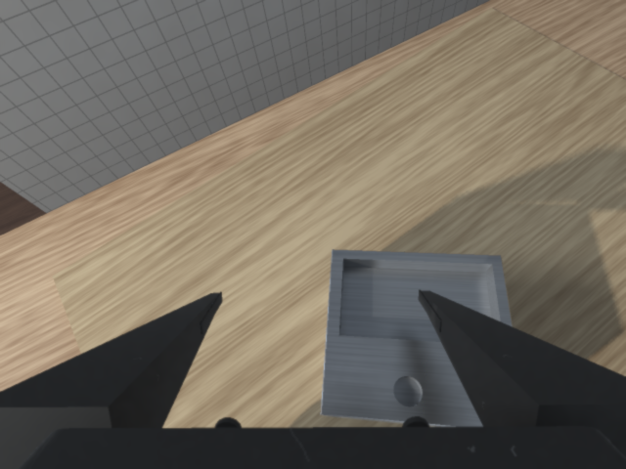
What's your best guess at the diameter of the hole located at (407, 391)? 12 millimetres.
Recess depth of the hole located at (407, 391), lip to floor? 5 millimetres.
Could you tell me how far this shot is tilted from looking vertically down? 28°.
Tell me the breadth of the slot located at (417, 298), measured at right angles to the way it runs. 40 millimetres.
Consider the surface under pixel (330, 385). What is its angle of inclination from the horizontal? 0°.
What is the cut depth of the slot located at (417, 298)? 11 millimetres.
